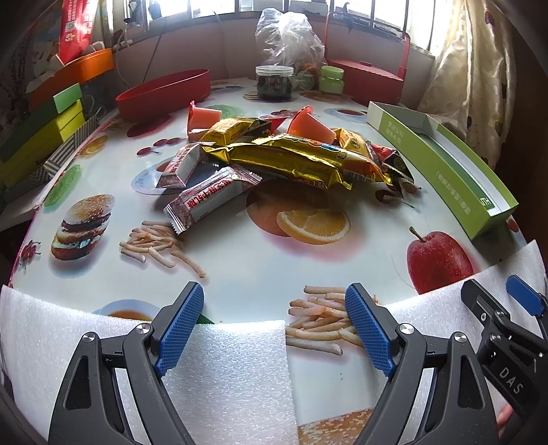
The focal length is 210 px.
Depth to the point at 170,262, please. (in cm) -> 13.2 centimeters
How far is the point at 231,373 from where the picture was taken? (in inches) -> 3.4 inches
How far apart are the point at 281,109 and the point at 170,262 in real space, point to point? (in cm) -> 28.3 centimeters
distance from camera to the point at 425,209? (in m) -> 0.166 meters
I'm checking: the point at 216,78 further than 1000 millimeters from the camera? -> nope
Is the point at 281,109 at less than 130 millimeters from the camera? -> nope
